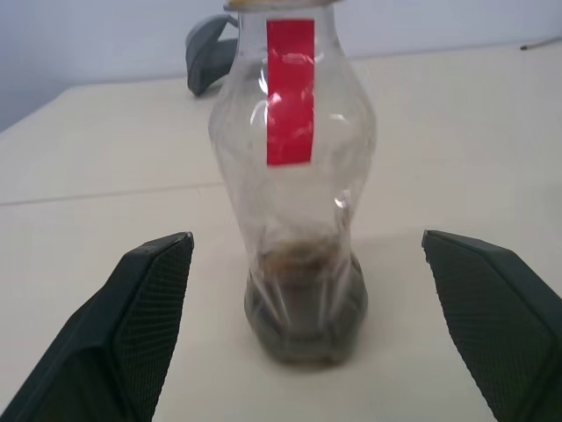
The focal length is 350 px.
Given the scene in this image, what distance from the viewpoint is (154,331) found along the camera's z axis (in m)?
0.072

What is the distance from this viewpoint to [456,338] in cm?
8.6

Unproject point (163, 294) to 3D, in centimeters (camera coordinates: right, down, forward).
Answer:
(-2.6, 1.8, 7.7)

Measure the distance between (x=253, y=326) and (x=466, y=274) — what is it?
12.2 cm

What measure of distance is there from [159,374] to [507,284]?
2.91 inches

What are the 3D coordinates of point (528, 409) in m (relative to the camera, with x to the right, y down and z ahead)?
(0.045, 0.036, 0.063)

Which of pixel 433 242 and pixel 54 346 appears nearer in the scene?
pixel 54 346

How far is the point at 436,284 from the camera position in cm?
9.8

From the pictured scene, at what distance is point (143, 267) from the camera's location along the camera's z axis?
2.79 inches

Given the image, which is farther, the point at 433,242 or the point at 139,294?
the point at 433,242

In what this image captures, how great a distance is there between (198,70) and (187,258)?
1.547ft

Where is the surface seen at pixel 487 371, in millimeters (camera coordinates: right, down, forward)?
(44, 34, 72)

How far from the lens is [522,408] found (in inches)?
2.50

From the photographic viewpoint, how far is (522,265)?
71 mm

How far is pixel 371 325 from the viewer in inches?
7.36

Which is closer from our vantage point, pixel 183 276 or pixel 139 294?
pixel 139 294

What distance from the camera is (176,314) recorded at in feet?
0.285

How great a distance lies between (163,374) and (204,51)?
517mm

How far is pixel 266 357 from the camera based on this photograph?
178 mm

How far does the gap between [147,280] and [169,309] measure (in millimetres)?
14
